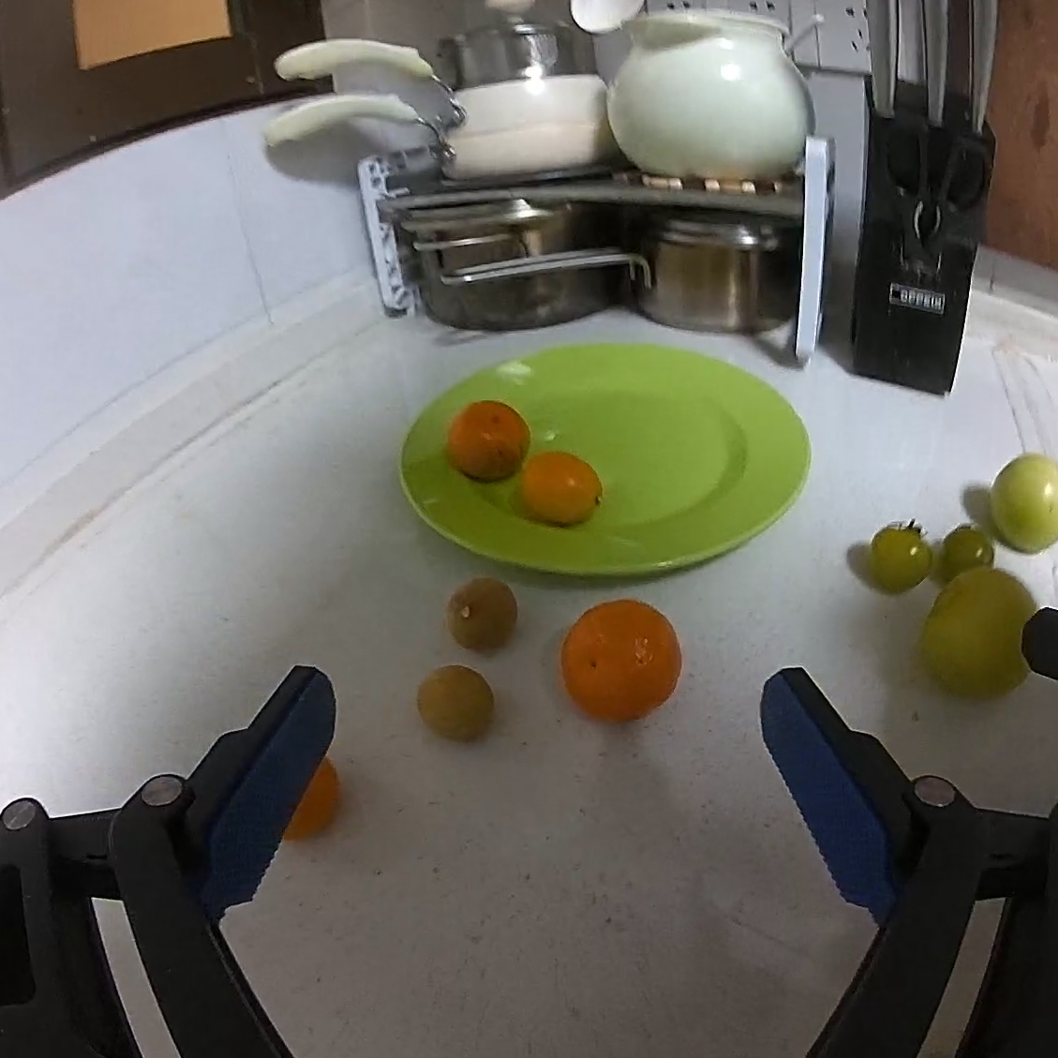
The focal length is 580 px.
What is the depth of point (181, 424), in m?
0.386
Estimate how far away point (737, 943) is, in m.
0.126
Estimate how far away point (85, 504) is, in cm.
32.5
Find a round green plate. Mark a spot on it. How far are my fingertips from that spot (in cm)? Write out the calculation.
Where the fingertips would meet: at (546, 663), depth ≈ 13.1 cm
Round green plate: at (705, 460), depth ≈ 30.0 cm
Ahead = object depth − fingertip depth = 30.0 − 13.1 = 16.9 cm
Right of the fingertips ≈ 8.5 cm
Down from the fingertips ≈ -6.3 cm
Straight-line distance = √(ahead² + right² + down²) = √(16.9² + 8.5² + (-6.3)²) = 19.9 cm
